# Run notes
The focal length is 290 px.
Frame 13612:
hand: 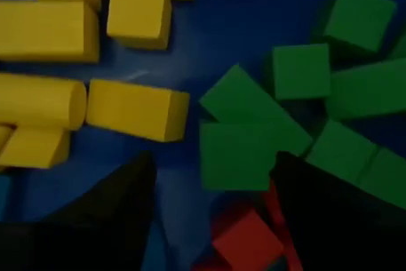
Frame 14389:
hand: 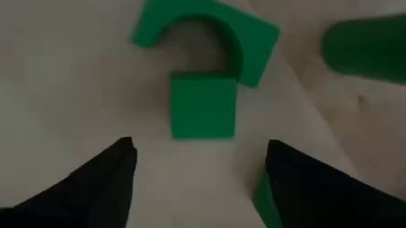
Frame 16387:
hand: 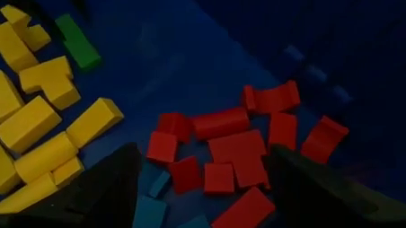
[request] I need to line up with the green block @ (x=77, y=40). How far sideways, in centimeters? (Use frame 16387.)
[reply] 13.7 cm left
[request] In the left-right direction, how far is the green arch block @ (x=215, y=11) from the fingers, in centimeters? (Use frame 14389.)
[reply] 0.6 cm right
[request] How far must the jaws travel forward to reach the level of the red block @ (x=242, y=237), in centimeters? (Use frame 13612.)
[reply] roughly 3.2 cm
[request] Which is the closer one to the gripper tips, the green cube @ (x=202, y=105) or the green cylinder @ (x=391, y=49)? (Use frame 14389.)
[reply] the green cube
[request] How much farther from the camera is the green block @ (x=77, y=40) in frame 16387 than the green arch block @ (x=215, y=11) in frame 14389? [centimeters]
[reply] 26.2 cm
